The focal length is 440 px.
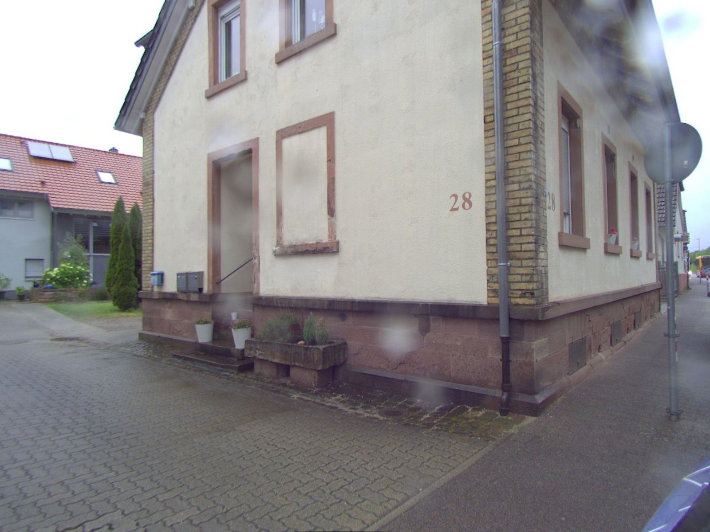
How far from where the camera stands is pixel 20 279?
2393 centimetres

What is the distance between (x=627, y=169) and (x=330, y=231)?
689 cm

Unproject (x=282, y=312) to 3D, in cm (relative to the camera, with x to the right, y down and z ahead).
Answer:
(-112, 69, 684)

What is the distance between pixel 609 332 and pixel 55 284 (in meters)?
23.1

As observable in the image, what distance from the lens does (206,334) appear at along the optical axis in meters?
8.35

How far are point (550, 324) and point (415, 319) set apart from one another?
1.57 metres

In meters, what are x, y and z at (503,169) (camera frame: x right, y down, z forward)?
(1.60, -1.01, 4.80)

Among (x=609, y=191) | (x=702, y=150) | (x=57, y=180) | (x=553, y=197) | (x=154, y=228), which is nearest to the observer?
(x=702, y=150)

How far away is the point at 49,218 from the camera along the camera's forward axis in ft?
81.7

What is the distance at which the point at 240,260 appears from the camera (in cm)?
923

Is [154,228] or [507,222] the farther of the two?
[154,228]

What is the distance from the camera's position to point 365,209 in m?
6.24

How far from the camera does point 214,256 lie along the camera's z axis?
8690 mm

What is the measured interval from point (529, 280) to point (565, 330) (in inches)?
48.9

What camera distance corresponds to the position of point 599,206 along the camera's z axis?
7329 mm

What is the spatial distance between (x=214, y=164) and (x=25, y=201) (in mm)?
22253

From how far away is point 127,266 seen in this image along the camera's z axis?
16.9 meters

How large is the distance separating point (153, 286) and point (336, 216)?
5887mm

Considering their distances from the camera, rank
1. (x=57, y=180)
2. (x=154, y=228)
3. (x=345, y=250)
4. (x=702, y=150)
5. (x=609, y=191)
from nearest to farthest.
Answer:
(x=702, y=150)
(x=345, y=250)
(x=609, y=191)
(x=154, y=228)
(x=57, y=180)

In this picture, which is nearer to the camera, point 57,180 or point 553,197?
point 553,197

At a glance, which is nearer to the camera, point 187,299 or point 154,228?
point 187,299

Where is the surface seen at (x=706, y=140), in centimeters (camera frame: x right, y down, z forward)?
(332, -114, 424)

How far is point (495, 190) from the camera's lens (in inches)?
196
